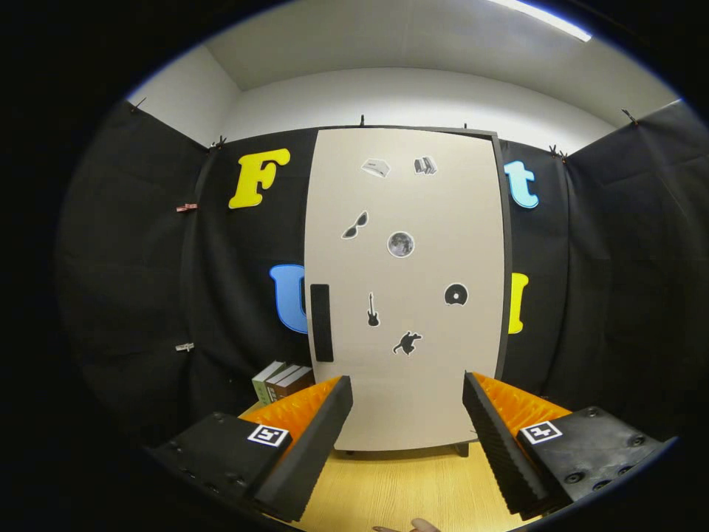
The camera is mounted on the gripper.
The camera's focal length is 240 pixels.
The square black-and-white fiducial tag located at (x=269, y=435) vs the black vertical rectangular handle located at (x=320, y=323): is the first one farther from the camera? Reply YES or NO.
NO.
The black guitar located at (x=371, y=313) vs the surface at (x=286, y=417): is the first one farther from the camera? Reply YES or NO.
YES.
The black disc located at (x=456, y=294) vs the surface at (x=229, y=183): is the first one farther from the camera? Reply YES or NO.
NO.
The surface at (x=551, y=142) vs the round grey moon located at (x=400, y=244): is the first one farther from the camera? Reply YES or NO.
YES.
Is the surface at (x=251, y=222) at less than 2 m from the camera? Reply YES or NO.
YES.
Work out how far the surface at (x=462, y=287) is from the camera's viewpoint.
34.9 cm.
